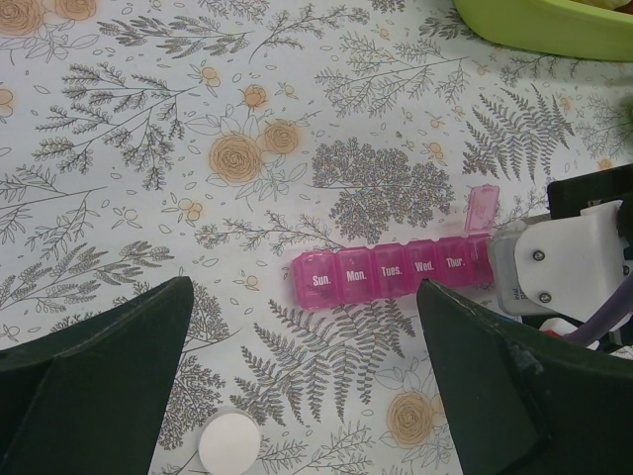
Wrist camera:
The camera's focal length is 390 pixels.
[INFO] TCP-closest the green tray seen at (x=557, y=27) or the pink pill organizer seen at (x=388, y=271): pink pill organizer
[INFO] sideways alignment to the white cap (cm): 5 to the left
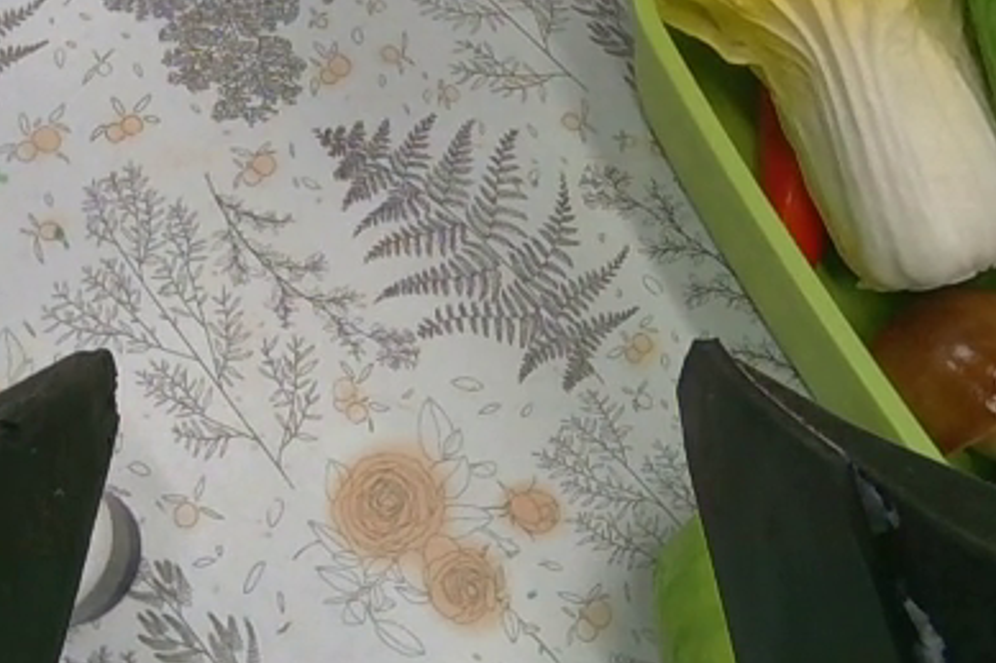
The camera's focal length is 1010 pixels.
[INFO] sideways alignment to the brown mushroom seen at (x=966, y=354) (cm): 20 to the right
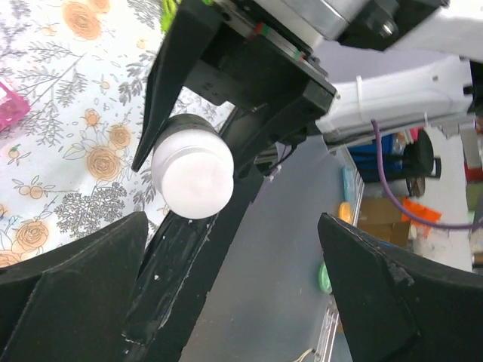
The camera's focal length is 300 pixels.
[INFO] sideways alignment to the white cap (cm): 2 to the left
